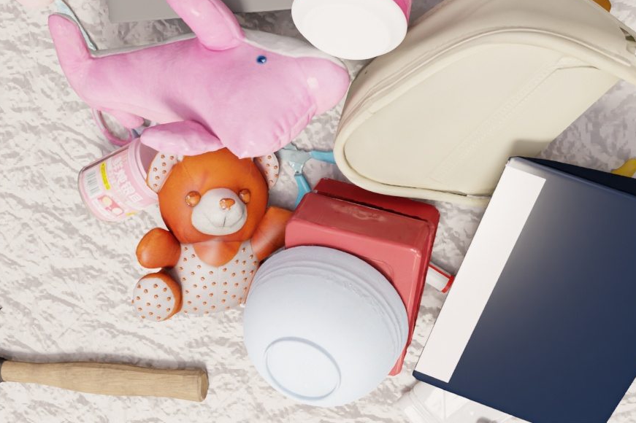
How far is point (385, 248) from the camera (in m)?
0.58
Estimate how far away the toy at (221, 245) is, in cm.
64.8
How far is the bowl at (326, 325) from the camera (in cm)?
57.4
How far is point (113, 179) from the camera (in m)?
0.64
